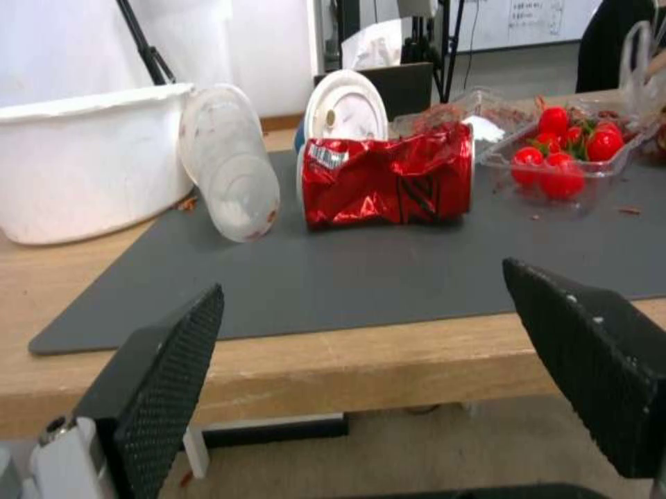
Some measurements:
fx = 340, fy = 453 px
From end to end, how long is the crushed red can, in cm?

About 13.0 cm

